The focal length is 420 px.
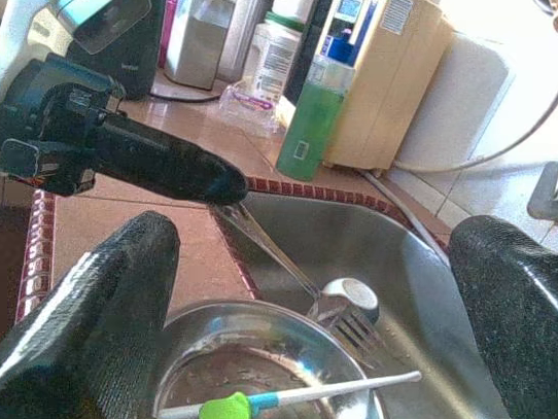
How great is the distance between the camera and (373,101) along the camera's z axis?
2.085 ft

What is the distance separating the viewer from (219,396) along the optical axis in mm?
234

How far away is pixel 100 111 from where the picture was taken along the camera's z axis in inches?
7.46

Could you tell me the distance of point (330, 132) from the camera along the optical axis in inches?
23.32

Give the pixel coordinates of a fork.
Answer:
(298, 277)

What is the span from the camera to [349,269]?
65.3 centimetres

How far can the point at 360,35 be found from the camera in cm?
59.5

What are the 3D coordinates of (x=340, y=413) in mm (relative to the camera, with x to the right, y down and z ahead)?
(36, 119, 239)

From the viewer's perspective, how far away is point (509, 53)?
59.0cm

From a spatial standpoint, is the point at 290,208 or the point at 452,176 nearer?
the point at 290,208

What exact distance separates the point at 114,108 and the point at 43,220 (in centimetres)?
16.8

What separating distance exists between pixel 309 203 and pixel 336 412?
1.235 ft

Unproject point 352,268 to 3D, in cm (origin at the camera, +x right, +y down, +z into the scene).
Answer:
(11.6, 9.3, 65.2)

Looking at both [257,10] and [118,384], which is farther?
[257,10]

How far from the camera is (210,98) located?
83.3 cm

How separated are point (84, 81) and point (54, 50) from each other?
0.019 metres

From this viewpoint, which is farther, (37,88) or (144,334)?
(37,88)

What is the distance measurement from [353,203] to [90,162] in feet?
1.578
